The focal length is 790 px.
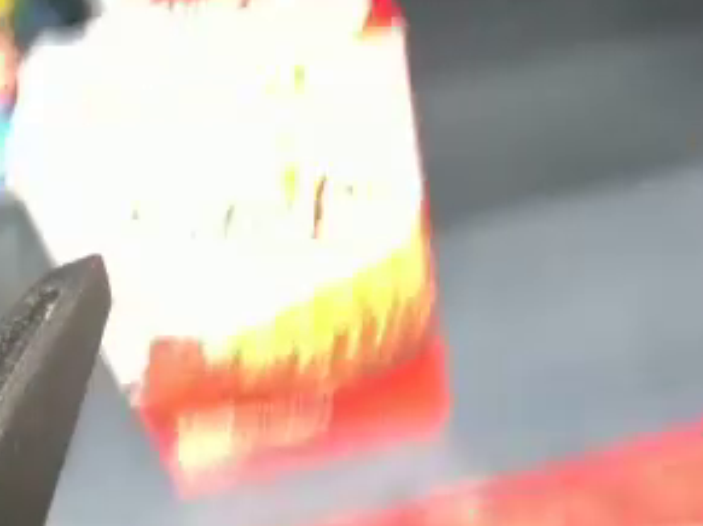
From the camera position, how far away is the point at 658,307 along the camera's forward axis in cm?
29.6

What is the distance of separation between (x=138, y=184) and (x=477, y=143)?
236mm

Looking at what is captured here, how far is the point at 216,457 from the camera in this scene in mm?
256

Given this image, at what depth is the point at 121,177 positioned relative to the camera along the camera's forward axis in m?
0.21

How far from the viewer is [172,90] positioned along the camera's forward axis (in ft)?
0.73

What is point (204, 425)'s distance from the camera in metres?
0.24

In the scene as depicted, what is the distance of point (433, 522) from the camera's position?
242 millimetres

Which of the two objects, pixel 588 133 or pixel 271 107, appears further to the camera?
pixel 588 133

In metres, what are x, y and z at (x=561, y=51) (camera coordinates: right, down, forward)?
(0.126, -0.126, 0.484)

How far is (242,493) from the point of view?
0.841 ft

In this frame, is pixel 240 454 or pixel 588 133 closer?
pixel 240 454

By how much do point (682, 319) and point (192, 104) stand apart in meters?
0.19

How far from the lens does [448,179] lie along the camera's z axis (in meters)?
0.39

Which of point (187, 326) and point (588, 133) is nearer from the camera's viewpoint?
point (187, 326)

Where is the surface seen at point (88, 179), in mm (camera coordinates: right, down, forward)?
(-71, -22, 213)

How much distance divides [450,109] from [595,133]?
0.271 feet

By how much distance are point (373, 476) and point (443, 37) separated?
0.30 meters

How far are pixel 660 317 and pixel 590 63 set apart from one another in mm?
224

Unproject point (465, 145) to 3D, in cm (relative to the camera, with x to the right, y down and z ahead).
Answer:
(5.8, -5.9, 41.2)

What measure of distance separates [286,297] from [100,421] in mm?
119

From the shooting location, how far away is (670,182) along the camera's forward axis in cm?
35.9
